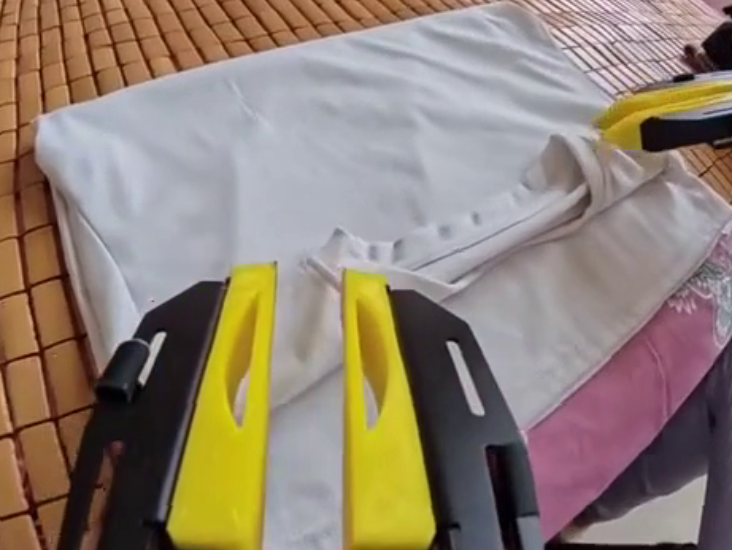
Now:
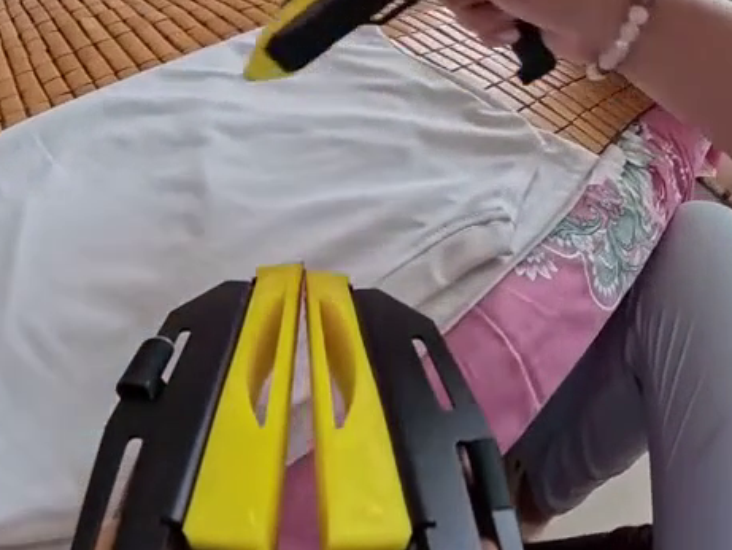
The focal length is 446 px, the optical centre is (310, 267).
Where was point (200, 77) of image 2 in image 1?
[395, 55]
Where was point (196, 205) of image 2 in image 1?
[417, 190]
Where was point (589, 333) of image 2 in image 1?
[706, 365]
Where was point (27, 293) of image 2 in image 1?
[247, 251]
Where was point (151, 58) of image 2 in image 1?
[327, 20]
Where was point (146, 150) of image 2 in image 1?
[357, 123]
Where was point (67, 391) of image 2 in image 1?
[303, 360]
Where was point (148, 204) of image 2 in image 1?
[368, 180]
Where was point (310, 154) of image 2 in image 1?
[511, 160]
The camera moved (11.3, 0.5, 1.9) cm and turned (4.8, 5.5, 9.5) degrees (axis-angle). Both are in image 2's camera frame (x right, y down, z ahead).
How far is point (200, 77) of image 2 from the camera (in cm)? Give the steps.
Same point in image 1: (395, 55)
Lens distortion: too large to triangulate
Depth ~ 38.3 cm
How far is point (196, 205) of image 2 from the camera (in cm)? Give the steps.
Same point in image 1: (417, 190)
Lens distortion: small
Corrected for the turn = (417, 190) rotated by (-4.8, -5.5, -9.5) degrees = (361, 216)
Shift in x = 361 - 196 = 165 px
Pixels from centre = 361 - 310 = 51 px
Depth = (focal length * move right - pixels from centre * move ahead) / shift = (446 * 11.3 - 51 * 1.9) / 165 = (5039.8 - 96.9) / 165 = 4942.9 / 165 = 30.0 cm
